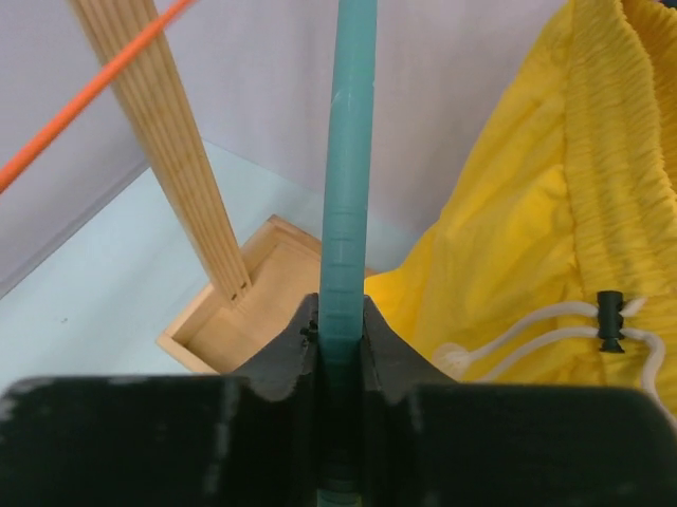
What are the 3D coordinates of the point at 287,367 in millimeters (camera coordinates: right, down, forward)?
(-11, 23, 84)

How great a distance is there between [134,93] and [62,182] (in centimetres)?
49.5

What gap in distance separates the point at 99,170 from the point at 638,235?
2.558 feet

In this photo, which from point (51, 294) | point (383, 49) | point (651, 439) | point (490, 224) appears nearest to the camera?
point (651, 439)

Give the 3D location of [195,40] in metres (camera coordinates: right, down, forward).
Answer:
(-0.205, -0.293, 0.573)

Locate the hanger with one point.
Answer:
(348,211)

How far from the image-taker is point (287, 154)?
660 mm

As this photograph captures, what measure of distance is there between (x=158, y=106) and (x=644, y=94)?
11.47 inches

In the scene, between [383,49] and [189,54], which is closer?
[383,49]

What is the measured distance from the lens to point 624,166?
172mm

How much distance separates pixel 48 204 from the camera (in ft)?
2.160

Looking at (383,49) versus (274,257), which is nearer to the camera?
(383,49)

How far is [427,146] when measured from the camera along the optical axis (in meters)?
0.493

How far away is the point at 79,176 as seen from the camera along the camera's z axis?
68.5 centimetres

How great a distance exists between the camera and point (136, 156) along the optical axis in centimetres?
76.7

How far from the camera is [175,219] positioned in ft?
2.201

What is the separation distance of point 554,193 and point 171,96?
0.872ft

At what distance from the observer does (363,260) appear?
0.104m
